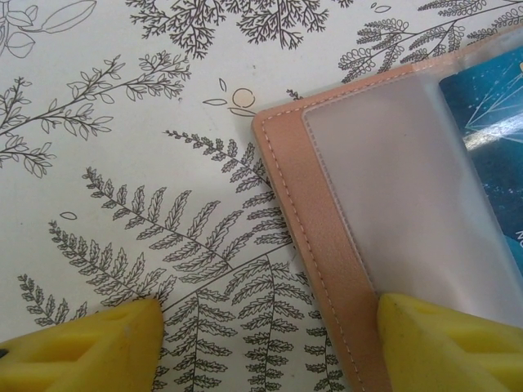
[request] what move, relative to the hand itself, reaches the card holder at column 326, row 213
Use cm.
[reply] 1.7 cm to the right; 2.4 cm up; 1.8 cm forward
[request] Is the credit card at column 489, row 106 at a distance of less than 6 cm from the tips of the gripper fingers? Return a boolean.
[reply] False
